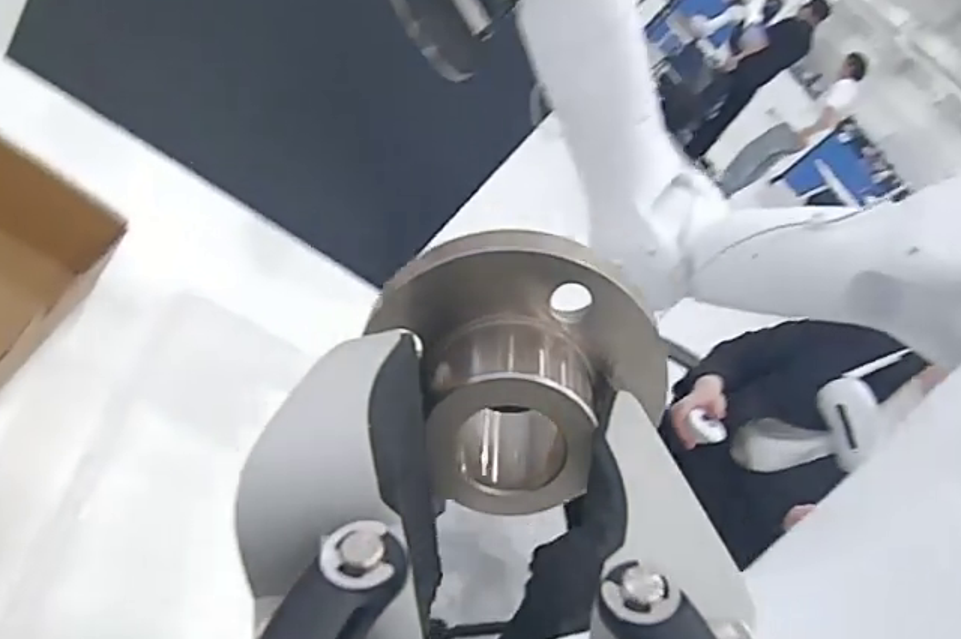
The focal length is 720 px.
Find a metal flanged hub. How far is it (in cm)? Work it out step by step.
Location: (530, 335)
Endpoints: (426, 407), (647, 312)
Apparent size = sqrt((647 - 426)^2 + (407 - 312)^2) = 241 px
Physical size ≈ 4.3 cm
Depth = focal length * physical size / apparent size = 720 * 4.3 / 241 = 12.8 cm
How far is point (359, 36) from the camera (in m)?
1.122
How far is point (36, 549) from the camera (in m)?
0.397
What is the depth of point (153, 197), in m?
0.610
